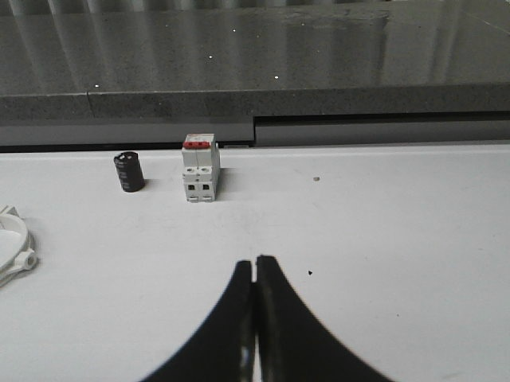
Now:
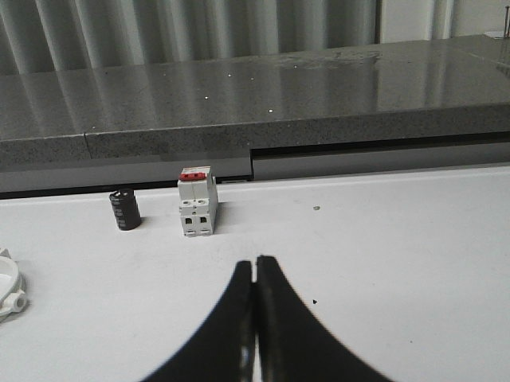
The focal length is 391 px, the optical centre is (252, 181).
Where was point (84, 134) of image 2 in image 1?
[86, 93]
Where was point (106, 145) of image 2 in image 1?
[109, 105]
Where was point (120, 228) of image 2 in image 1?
[124, 189]
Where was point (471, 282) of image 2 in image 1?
[458, 262]
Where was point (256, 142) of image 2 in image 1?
[260, 109]
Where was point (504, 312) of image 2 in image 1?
[486, 292]
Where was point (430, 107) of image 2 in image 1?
[437, 83]
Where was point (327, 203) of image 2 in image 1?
[327, 174]
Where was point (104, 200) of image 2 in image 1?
[107, 159]
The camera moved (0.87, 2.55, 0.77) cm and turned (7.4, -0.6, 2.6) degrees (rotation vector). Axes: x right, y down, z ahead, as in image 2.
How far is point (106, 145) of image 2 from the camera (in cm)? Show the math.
Same point in image 1: (109, 105)
Lens distortion: small
Without the rotation = (109, 105) rotated by (-7.4, 0.6, -2.6) degrees = (114, 163)
Disparity in y = 163 - 145 = 18 px
Pixels from centre = 163 - 181 = -18 px
Depth = (focal length * move down - pixels from centre * move ahead) / disparity = (391 * 2.55 - (-18) * 0.77) / 18 = (997.05 - (-13.86)) / 18 = 1010.91 / 18 = 56.2 cm
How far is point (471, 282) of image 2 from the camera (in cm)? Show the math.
Same point in image 1: (458, 262)
Lens distortion: small
Without the rotation = (458, 262) rotated by (-7.4, 0.6, -2.6) degrees = (475, 307)
Disparity in y = 307 - 282 = 25 px
Pixels from centre = 307 - 181 = 126 px
Depth = (focal length * move down - pixels from centre * move ahead) / disparity = (391 * 2.55 - 126 * 0.77) / 25 = (997.05 - 97.02) / 25 = 900.03 / 25 = 36.0 cm
